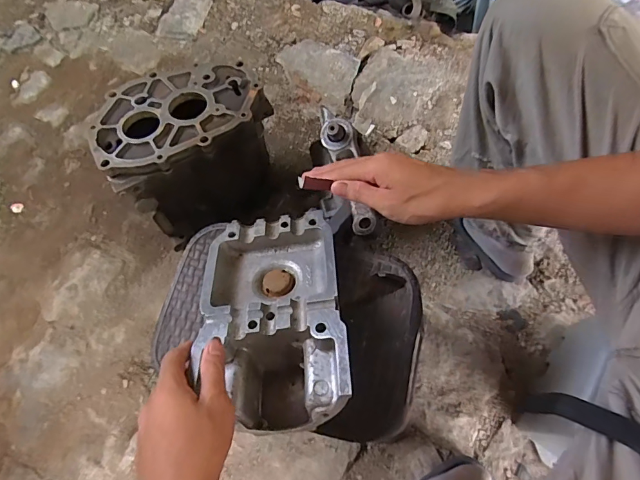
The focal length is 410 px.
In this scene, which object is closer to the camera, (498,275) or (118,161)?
(118,161)

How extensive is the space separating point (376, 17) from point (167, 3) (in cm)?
53.2

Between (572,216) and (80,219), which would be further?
(80,219)

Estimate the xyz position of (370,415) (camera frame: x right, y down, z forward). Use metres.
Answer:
(0.050, 0.174, 0.410)

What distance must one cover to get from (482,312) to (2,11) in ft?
4.515

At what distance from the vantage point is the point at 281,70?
933 millimetres

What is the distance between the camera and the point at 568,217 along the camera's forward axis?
35.6 centimetres

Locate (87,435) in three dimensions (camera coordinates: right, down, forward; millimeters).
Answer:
(-388, 328, 692)

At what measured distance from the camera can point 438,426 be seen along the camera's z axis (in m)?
0.639

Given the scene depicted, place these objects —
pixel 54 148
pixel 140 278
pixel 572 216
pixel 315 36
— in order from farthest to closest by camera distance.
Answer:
pixel 315 36, pixel 54 148, pixel 140 278, pixel 572 216

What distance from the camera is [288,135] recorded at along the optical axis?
0.903 meters

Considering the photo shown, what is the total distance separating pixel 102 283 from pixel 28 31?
0.719 meters

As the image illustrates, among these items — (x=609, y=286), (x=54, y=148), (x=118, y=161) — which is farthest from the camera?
(x=54, y=148)

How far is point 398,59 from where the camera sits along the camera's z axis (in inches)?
35.78

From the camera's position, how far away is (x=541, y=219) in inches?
14.34

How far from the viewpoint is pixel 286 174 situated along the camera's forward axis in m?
0.861

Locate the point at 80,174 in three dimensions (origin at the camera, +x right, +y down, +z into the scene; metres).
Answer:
(-0.518, -0.141, 0.895)

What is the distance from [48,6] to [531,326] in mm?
1368

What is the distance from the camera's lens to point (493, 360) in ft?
2.192

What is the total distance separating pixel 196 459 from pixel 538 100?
421 millimetres

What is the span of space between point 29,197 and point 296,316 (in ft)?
2.588

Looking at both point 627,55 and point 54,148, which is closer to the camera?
point 627,55

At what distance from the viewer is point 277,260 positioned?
0.462 meters
